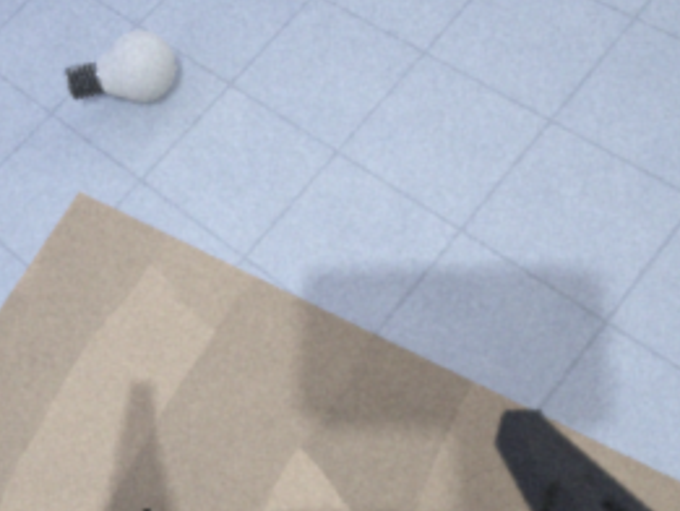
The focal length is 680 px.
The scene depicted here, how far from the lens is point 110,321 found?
24.2 cm

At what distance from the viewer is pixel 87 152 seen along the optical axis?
0.893 ft

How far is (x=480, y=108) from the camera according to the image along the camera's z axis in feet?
0.908

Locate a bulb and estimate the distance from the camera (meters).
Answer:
[126, 69], 0.259 meters

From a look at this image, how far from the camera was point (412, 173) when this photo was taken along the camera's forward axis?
266mm

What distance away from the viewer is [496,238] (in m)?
0.255

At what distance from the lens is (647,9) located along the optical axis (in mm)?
293

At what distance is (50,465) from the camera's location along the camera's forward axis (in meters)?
0.221

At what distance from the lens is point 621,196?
26.1cm
